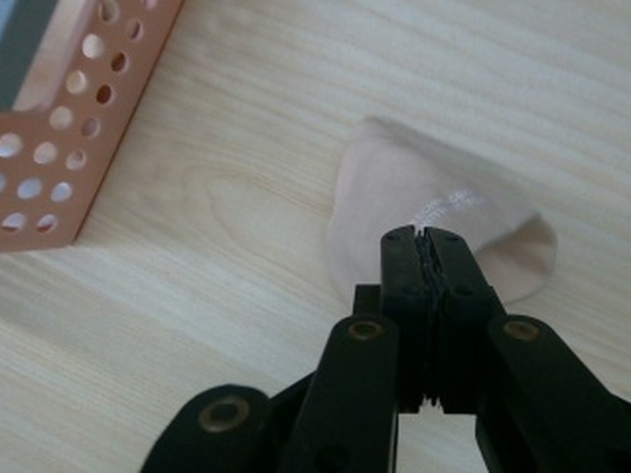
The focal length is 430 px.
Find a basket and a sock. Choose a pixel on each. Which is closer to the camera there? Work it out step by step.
Basket: pixel (54, 127), depth ≈ 16.0 cm
Sock: pixel (409, 198), depth ≈ 18.5 cm
Compare the depths: 16.0 < 18.5
Answer: basket
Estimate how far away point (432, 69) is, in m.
0.190
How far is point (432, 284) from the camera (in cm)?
9.1
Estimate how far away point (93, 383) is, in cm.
20.2
